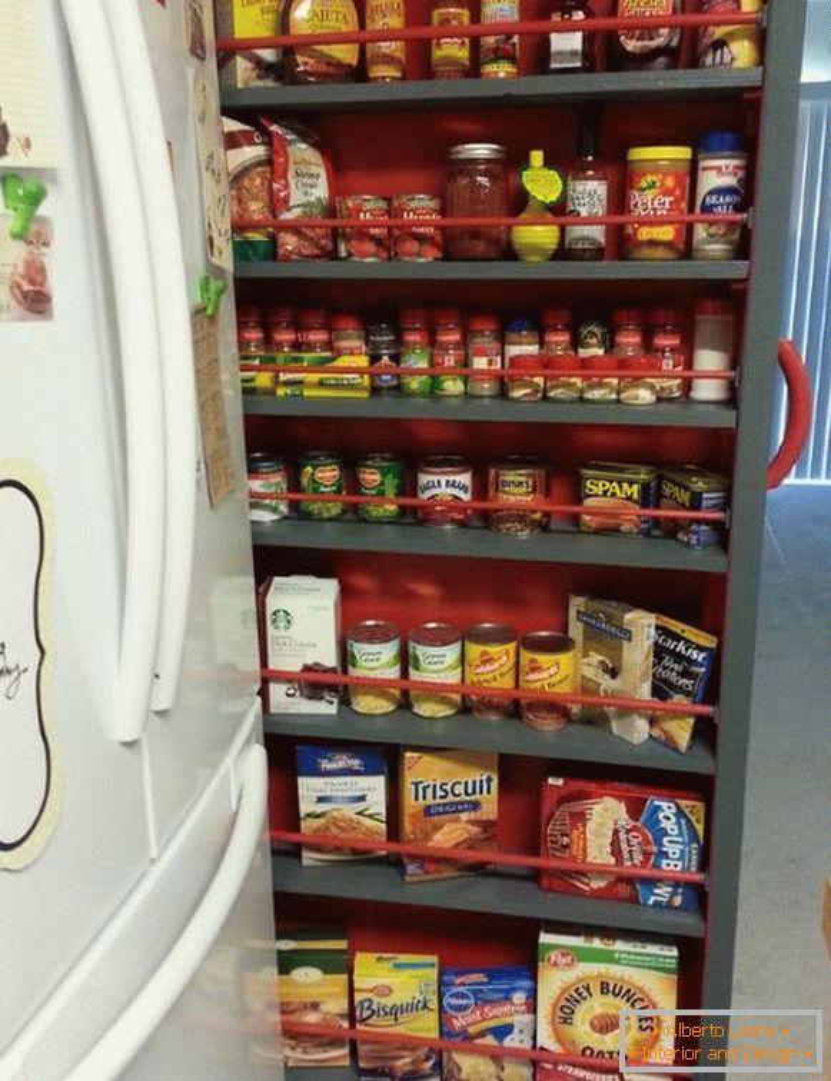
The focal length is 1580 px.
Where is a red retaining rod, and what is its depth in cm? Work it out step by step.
Pixel: (495, 29)
Edges: (216, 46), (761, 16)
Size in pixels = sqrt((761 - 216)^2 + (46 - 16)^2) = 546 px
Physical size ≈ 59.0 cm
Depth = focal length * physical size / size in pixels = 1580 * 59.0 / 546 = 170.7 cm
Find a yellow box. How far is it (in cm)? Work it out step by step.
Pixel: (448, 807)
Edges: (429, 878), (461, 751)
Size in pixels = sqrt((461 - 429)^2 + (878 - 751)^2) = 131 px
Physical size ≈ 16.8 cm
Depth = focal length * physical size / size in pixels = 1580 * 16.8 / 131 = 202.6 cm
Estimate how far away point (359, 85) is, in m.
1.77
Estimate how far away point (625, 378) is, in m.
1.82
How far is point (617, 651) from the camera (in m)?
1.93
